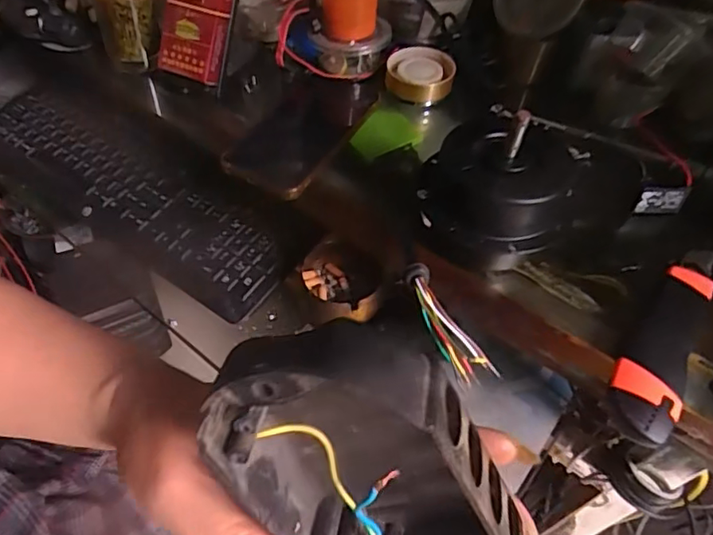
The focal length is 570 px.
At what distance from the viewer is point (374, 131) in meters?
0.546

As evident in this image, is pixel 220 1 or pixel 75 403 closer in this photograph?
pixel 75 403

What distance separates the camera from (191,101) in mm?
547

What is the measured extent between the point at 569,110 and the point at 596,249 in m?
0.175

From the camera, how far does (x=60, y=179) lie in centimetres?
61.8

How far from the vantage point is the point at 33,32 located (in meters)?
0.576

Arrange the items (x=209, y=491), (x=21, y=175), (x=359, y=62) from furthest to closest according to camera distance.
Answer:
(x=21, y=175)
(x=359, y=62)
(x=209, y=491)

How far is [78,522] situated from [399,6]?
21.59 inches

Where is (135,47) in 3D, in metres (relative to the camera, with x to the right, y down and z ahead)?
(-0.225, -0.223, 0.550)

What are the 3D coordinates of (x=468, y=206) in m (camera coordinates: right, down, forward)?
(0.077, -0.043, 0.418)

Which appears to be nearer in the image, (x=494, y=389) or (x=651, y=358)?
(x=651, y=358)

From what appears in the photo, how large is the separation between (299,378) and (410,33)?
558mm

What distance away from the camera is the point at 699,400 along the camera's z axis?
38.7 centimetres

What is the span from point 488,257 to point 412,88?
0.208m

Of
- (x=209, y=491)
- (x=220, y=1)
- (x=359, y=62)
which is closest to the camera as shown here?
(x=209, y=491)

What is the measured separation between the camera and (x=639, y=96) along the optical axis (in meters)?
0.534

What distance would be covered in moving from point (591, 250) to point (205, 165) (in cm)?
38.9

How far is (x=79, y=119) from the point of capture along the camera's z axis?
667mm

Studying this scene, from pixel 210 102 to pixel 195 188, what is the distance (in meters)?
0.099

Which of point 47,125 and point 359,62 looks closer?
point 359,62

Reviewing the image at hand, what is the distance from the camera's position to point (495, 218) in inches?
15.68

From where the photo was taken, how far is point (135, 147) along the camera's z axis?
63.9 centimetres

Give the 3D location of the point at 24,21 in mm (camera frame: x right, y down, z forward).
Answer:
(-363, -270, 577)
